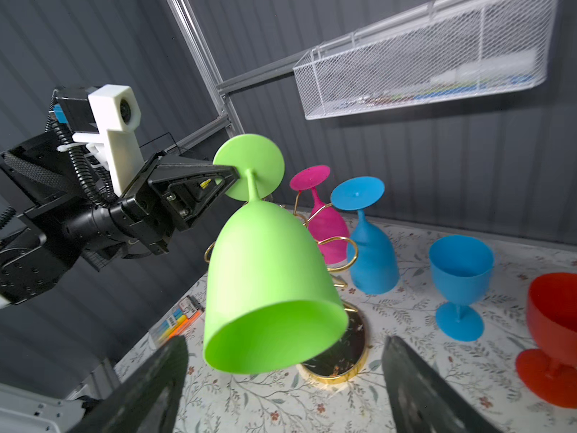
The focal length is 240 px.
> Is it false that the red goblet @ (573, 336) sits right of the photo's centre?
No.
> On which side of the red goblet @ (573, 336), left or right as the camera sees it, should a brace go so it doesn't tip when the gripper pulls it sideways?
Left.
